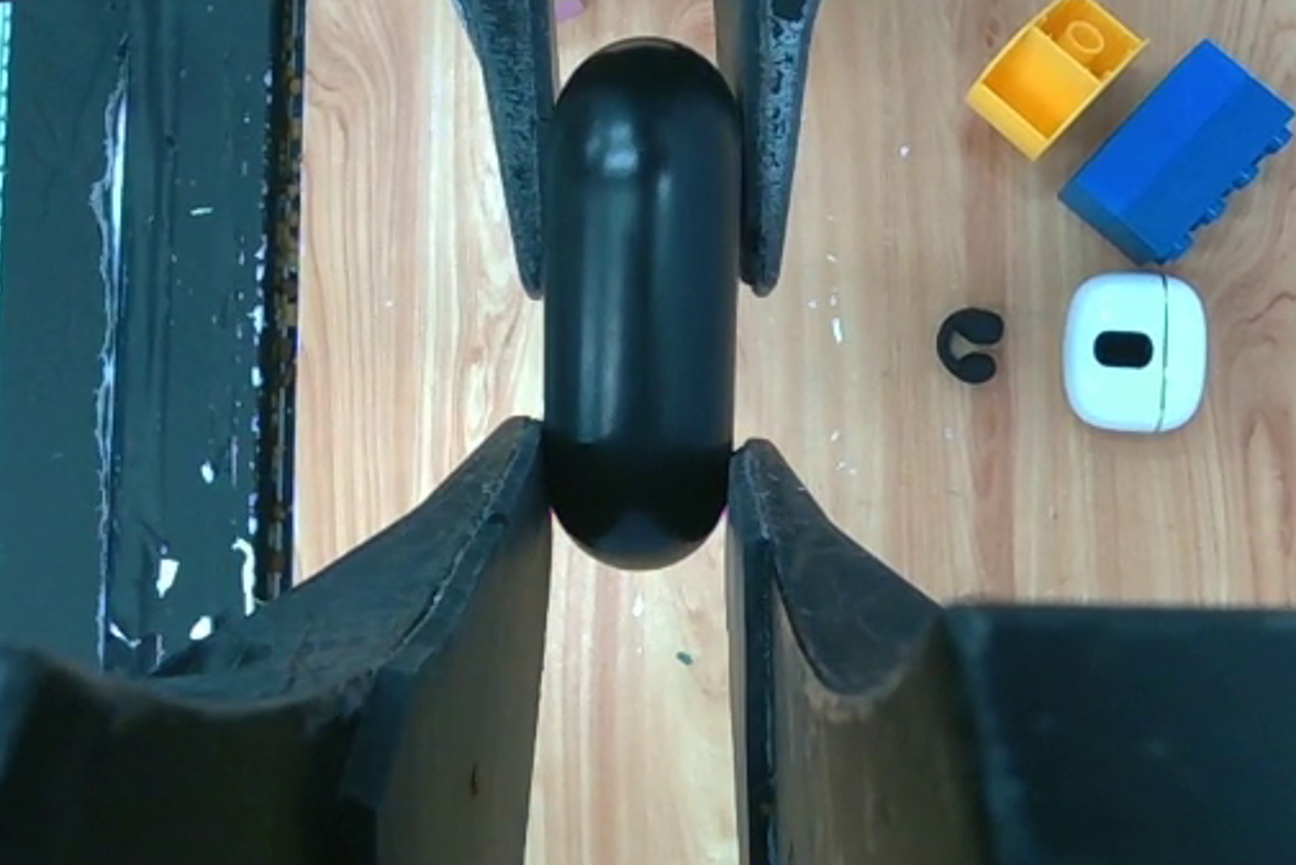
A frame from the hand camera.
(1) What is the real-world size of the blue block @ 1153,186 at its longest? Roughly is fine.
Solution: 7 centimeters
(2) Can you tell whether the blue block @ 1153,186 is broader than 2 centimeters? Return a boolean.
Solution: True
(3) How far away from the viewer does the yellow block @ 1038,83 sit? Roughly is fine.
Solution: 36 centimeters
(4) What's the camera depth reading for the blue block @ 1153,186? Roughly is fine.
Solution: 36 centimeters
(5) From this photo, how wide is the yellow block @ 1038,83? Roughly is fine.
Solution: 3 centimeters
